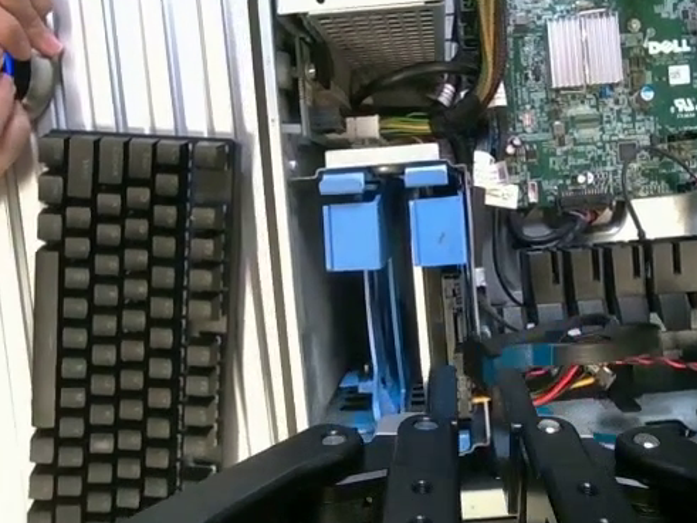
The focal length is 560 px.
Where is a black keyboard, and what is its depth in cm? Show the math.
Pixel: (129, 336)
Endpoints: (34, 338), (223, 343)
Span in pixels = sqrt((223 - 34)**2 + (343 - 338)**2) = 189 px
Actual span ~ 11.9 cm
Distance from the camera = focal length * actual span / span in pixels = 560 * 11.9 / 189 = 35.3 cm
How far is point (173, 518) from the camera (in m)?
0.08
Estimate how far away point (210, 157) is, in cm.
34.9
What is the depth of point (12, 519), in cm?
39.1
